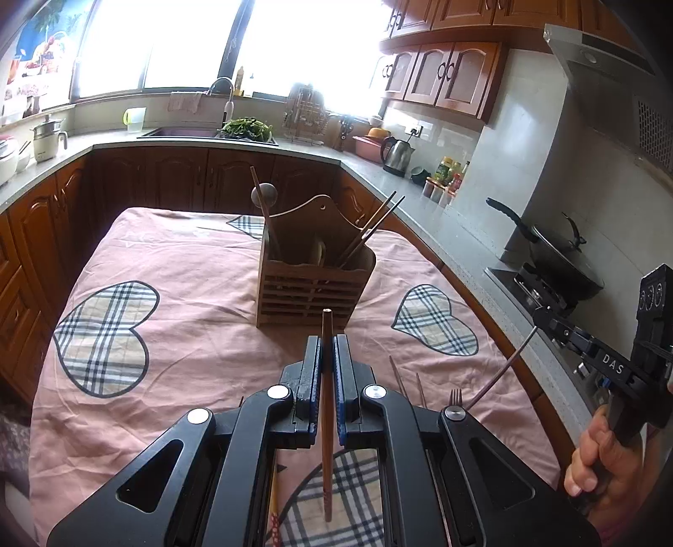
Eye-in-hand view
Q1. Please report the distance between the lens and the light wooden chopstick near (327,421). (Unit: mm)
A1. roughly 109 mm

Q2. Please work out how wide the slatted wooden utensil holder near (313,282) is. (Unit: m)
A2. roughly 0.149 m

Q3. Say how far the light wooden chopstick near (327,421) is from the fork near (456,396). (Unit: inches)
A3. roughly 12.4 in

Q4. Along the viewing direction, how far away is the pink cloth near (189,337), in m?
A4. roughly 0.307 m

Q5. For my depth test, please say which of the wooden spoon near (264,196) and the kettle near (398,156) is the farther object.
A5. the kettle

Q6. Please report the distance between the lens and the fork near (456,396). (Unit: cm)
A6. roughly 32.6 cm

